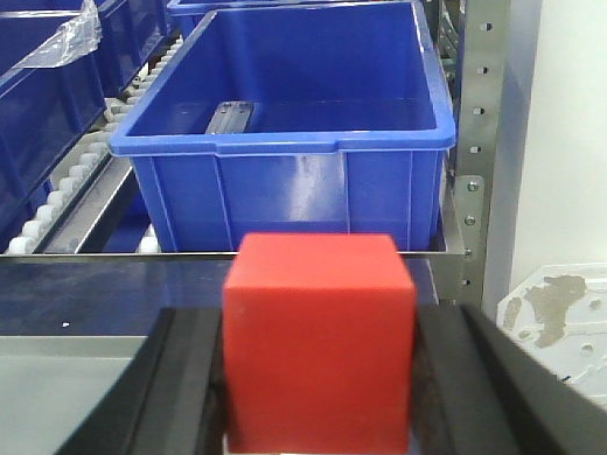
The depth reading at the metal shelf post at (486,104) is 27.0 in.
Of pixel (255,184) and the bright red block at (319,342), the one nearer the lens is the bright red block at (319,342).
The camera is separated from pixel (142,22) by 45.7 in.
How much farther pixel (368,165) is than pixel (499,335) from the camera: 18.7 in.
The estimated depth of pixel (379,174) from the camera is 23.0 in.
